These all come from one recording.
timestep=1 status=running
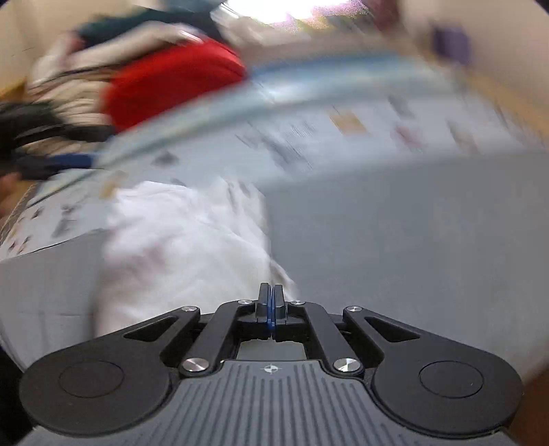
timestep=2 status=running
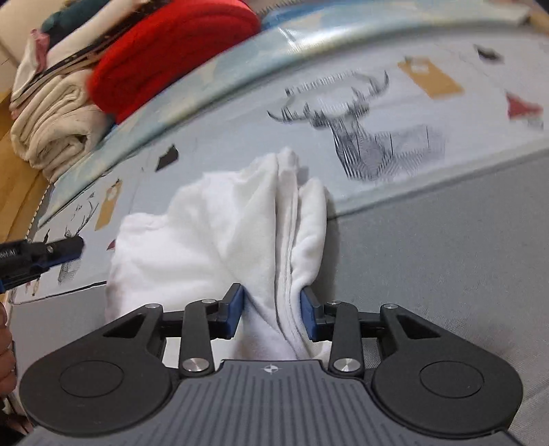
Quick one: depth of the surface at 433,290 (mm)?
170 millimeters

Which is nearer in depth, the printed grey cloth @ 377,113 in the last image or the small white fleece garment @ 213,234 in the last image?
the small white fleece garment

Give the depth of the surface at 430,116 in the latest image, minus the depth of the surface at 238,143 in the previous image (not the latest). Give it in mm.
-331 millimeters

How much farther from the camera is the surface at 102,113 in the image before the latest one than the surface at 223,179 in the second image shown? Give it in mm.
629 millimeters

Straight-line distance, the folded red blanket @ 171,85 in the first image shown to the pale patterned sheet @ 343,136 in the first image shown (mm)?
697 millimeters

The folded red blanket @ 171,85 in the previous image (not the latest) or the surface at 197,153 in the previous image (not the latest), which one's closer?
the surface at 197,153 in the previous image (not the latest)

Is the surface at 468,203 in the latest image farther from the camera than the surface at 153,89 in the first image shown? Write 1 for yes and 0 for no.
0

